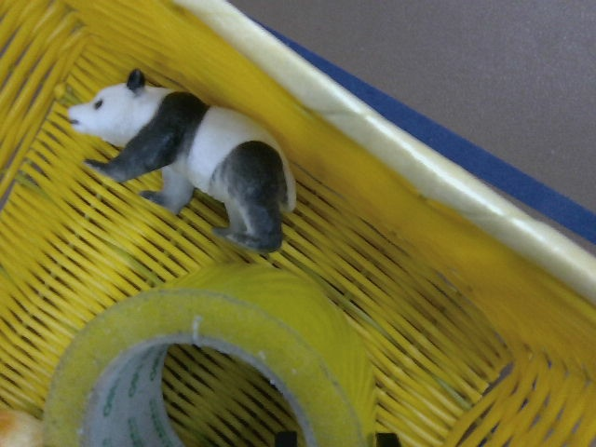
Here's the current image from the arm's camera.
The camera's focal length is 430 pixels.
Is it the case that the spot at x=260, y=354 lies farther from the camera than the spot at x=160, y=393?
no
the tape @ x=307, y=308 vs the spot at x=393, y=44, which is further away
spot at x=393, y=44
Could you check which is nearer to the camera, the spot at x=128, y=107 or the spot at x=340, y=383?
spot at x=340, y=383
